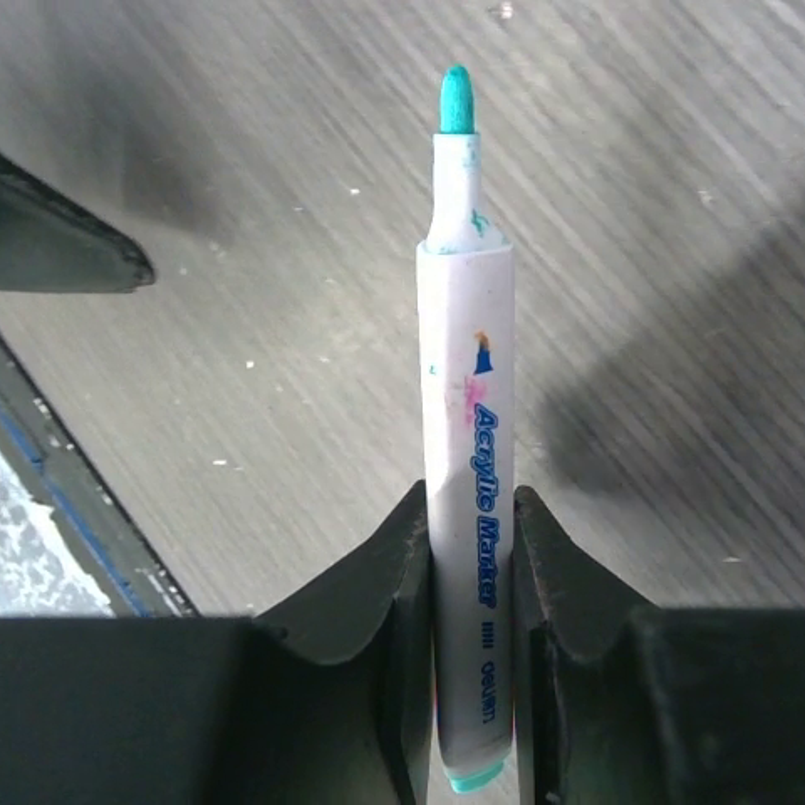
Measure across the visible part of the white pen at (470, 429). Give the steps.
Real size ≈ 1.2 cm
Endpoints: (425, 429), (512, 429)
Size in the image = 512 - 425 = 87 px
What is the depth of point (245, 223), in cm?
18.5
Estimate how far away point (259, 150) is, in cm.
16.9
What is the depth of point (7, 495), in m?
0.465
